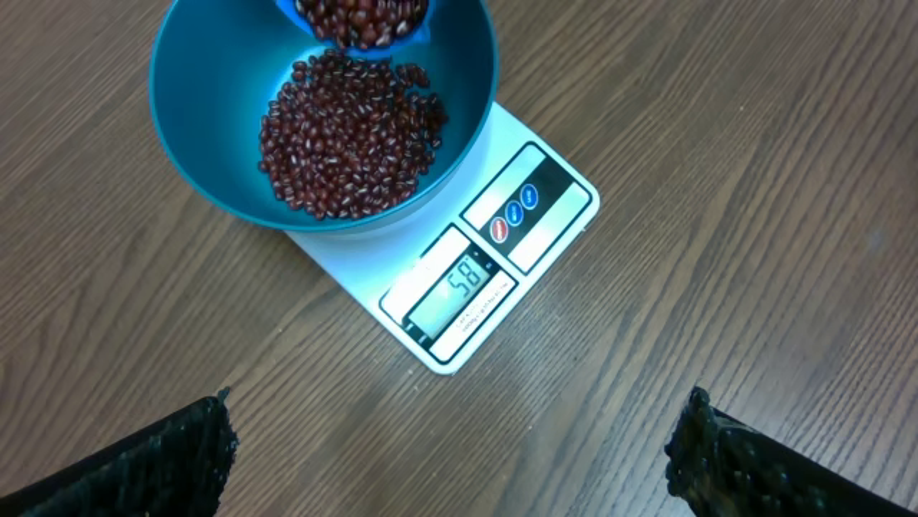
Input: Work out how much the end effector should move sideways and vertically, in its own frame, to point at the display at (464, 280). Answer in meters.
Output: 0.002 meters to the right, 0.064 meters down
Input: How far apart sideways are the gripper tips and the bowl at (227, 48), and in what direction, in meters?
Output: 0.131 meters to the left
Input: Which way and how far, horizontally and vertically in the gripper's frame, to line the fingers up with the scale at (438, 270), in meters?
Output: 0.013 meters to the left, 0.058 meters down
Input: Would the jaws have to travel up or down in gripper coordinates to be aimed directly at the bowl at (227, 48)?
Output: up
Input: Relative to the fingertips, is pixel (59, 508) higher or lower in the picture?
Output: lower
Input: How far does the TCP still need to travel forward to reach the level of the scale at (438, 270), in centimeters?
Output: 18.0 centimeters
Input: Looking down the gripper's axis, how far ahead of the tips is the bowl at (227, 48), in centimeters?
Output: 21.3 centimeters
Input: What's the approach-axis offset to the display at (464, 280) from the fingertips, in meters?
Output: 0.178 meters
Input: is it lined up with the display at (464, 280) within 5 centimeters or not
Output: nope
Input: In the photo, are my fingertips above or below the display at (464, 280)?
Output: below
